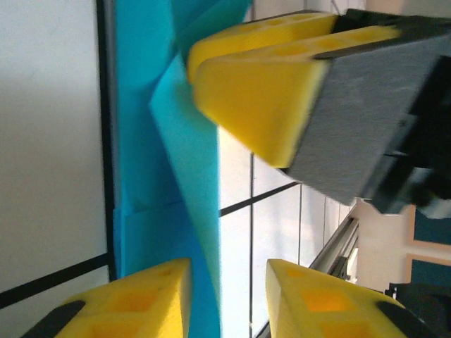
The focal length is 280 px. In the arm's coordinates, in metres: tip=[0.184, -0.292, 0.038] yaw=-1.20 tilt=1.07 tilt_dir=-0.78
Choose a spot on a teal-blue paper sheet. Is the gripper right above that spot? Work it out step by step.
Teal-blue paper sheet: pixel (166, 215)
Spot straight below the gripper: (169, 256)
Gap right in the image ≈ 0.000 m
Gap up in the image ≈ 0.016 m
Image right, in the arm's axes = (cos(yaw), sin(yaw)) = (cos(-1.20), sin(-1.20)) = (0.362, -0.932)
Image up, in the arm's axes = (-sin(yaw), cos(yaw)) = (0.932, 0.362)
Move = gap right × image right + gap up × image up = 0.000 × (0.362, -0.932) + 0.016 × (0.932, 0.362) = (0.015, 0.006) m
Target = tip + move = (0.184, -0.292) + (0.015, 0.006) = (0.199, -0.286) m
Distance to move = √(0.015² + 0.006²) = 0.016 m
Lined up (within 0.02 m)? 0.016 < 0.02, so yes
